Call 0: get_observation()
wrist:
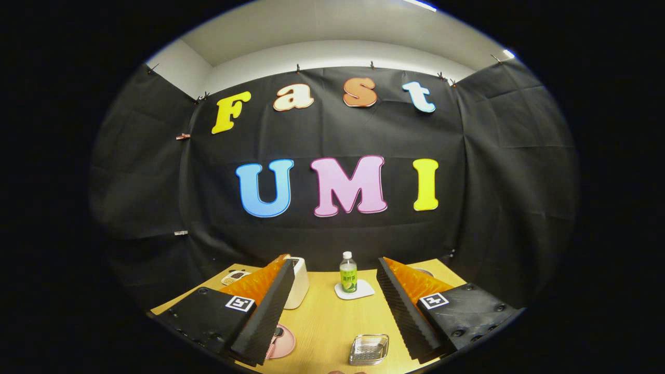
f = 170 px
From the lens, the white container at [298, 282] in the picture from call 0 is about 20.2 in away.
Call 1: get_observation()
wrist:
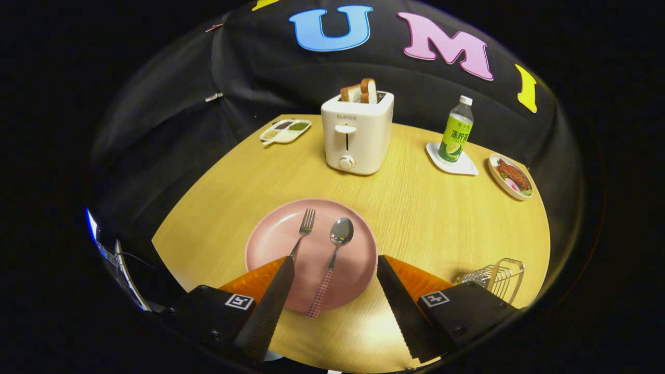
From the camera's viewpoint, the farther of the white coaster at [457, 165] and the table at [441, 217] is the white coaster.
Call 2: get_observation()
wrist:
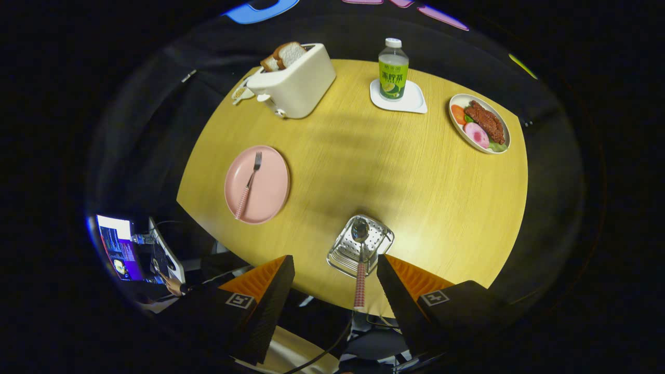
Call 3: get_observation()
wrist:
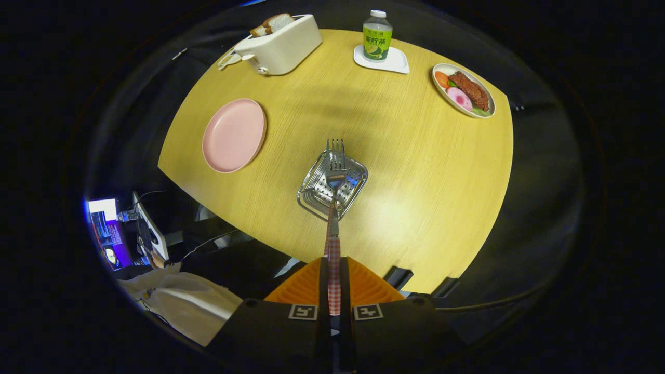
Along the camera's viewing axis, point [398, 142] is 12.1 in out.
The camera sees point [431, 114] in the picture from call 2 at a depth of 12.7 in.
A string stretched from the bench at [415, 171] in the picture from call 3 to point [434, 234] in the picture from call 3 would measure 6.3 in.
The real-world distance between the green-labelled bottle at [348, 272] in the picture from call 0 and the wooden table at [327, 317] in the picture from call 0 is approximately 7.8 in.
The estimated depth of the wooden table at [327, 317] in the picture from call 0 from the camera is 15.9 in.
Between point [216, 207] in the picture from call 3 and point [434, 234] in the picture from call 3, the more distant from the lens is point [216, 207] in the picture from call 3.
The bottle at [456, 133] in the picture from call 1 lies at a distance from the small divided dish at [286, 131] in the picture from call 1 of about 20.4 in.
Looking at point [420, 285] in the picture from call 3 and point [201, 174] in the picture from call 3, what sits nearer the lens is point [420, 285] in the picture from call 3.
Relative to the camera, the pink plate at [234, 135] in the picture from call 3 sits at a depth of 13.5 in.
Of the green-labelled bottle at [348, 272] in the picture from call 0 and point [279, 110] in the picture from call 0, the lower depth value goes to the green-labelled bottle at [348, 272] in the picture from call 0.
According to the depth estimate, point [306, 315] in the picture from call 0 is 16.4 in from the camera.
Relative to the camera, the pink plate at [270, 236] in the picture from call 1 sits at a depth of 10.3 in.
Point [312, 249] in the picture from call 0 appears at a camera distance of 32.2 in.
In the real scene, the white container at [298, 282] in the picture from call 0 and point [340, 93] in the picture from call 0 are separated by 41.2 in, point to point.
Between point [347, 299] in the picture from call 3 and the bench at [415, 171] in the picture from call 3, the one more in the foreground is point [347, 299] in the picture from call 3.
